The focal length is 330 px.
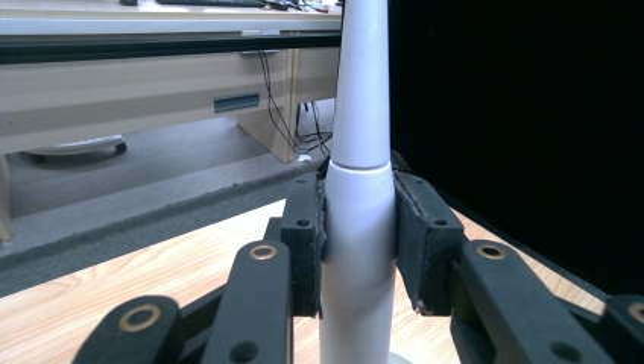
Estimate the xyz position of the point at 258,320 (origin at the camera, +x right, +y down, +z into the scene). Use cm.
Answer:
(-1.0, 2.3, 5.3)

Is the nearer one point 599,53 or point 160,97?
point 599,53

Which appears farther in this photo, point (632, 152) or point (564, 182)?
point (564, 182)

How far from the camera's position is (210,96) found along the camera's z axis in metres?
1.350

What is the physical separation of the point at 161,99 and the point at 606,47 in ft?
4.208

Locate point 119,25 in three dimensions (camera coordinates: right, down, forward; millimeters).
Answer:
(-570, -444, 923)

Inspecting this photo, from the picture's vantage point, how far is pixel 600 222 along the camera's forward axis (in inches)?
25.83

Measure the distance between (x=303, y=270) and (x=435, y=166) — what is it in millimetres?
935

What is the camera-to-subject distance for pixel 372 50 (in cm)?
8.3

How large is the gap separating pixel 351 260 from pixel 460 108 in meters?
0.851

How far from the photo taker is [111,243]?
3.780 ft

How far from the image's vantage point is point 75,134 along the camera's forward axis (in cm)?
109.0

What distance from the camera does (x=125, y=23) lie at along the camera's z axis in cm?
93.1

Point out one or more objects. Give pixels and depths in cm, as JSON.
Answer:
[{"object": "toothbrush", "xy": [362, 228], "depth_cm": 9.2}]

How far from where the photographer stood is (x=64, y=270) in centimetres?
103.8

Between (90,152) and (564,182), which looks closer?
(564,182)

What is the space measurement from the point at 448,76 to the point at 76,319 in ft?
2.864

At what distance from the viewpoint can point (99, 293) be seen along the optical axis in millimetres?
347
